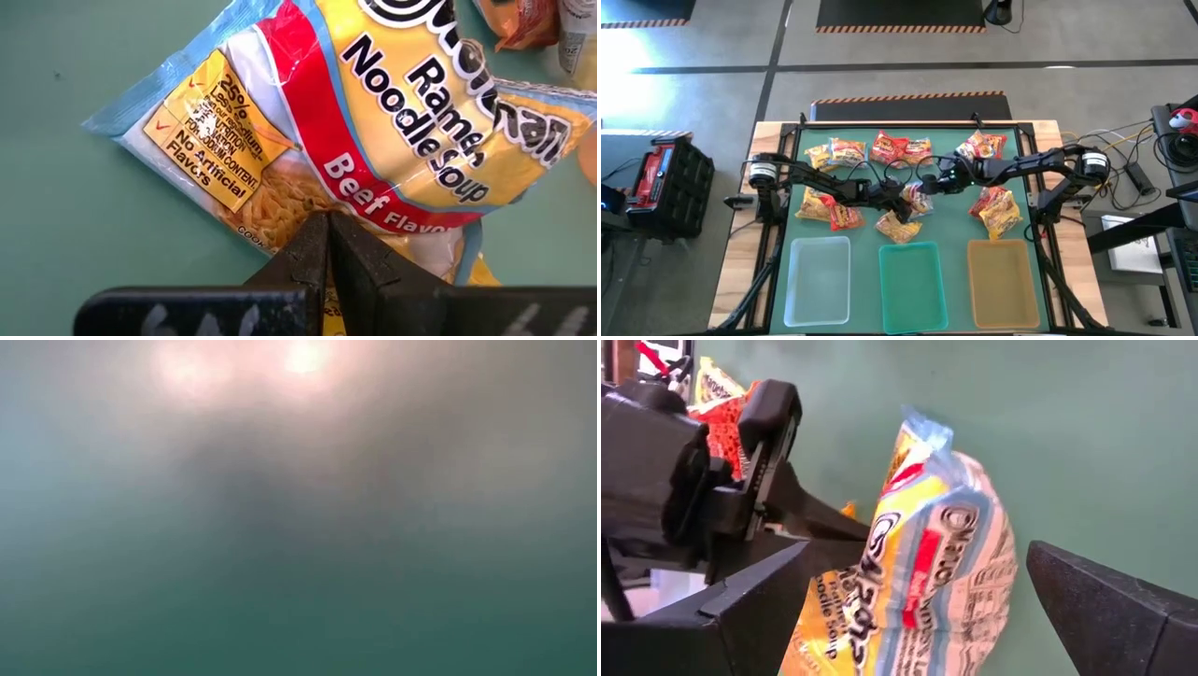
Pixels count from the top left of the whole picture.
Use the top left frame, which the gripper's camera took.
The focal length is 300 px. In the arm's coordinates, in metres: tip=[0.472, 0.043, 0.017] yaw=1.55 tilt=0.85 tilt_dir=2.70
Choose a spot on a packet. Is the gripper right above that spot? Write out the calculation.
Packet: pixel (300, 201)
Going straight down, the gripper lands at: (329, 224)
Error right in the image ≈ -0.015 m
Error up in the image ≈ 0.005 m
Image right, in the arm's axes = (cos(yaw), sin(yaw)) = (cos(1.55), sin(1.55)) = (0.021, 1.000)
Image up, in the arm's axes = (-sin(yaw), cos(yaw)) = (-1.000, 0.021)
Move = error right × image right + error up × image up = -0.015 × (0.021, 1.000) + 0.005 × (-1.000, 0.021) = (-0.005, -0.015) m
Target = tip + move = (0.472, 0.043) + (-0.005, -0.015) = (0.467, 0.028) m
Distance to move = √((-0.005)² + (-0.015)²) = 0.016 m
Lined up (within 0.02 m)? 0.016 < 0.02, so yes
